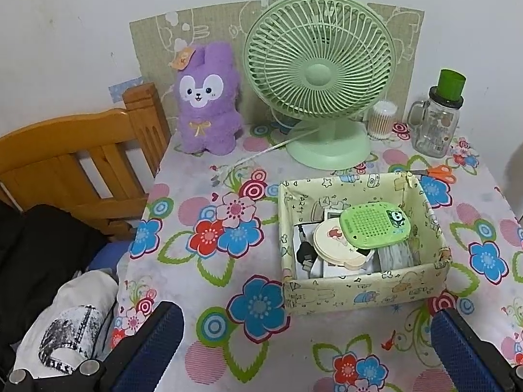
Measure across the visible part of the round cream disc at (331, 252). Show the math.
True size ≈ 4.0 cm
Edge pixels: (322, 259), (347, 240)
Apparent size = √((347 − 322)² + (259 − 240)²) = 31 px
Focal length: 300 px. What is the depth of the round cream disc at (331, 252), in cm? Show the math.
Depth = focal length × true size / apparent size = 300 × 4.0 / 31 = 38.7 cm
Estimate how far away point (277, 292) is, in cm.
40.1
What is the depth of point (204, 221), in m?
0.477
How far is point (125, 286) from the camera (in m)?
0.393
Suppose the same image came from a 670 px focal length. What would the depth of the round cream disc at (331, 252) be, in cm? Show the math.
Depth = focal length × true size / apparent size = 670 × 4.0 / 31 = 86.5 cm
